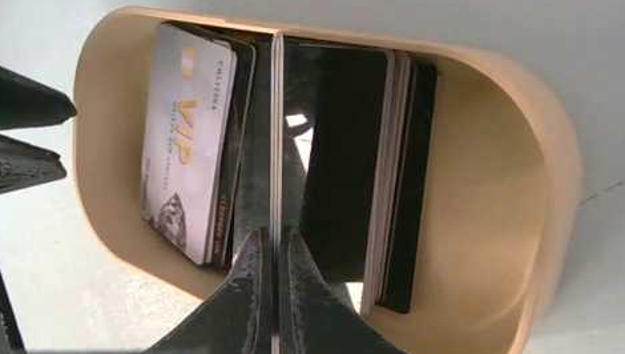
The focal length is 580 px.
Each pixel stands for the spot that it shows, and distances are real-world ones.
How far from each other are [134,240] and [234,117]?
7.9cm

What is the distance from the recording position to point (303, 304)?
0.095m

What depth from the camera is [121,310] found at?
1.016 feet

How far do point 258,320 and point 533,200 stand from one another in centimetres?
11.6

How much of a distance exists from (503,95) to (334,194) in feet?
0.195

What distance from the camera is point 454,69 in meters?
0.180

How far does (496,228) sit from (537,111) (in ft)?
0.186

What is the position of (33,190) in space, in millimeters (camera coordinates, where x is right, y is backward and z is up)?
(-172, -344, -9)

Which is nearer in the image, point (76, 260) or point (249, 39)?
point (249, 39)

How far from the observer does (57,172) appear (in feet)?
0.679

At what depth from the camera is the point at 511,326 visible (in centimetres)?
17.9

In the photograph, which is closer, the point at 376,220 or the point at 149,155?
the point at 376,220

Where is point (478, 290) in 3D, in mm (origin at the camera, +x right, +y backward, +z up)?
(53, -189, -37)

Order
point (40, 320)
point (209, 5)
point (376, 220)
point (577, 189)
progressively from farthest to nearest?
1. point (40, 320)
2. point (209, 5)
3. point (376, 220)
4. point (577, 189)

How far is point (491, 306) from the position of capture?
7.34 inches

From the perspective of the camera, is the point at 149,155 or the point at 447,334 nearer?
the point at 447,334

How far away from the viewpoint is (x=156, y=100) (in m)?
0.235

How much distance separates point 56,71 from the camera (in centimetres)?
31.1

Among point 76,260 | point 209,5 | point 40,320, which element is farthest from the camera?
point 40,320

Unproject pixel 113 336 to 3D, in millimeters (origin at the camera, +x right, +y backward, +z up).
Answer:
(-113, -318, -90)

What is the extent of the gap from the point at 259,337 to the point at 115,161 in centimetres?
19.1

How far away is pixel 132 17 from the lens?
0.710 ft

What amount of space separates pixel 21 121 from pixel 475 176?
0.563 feet
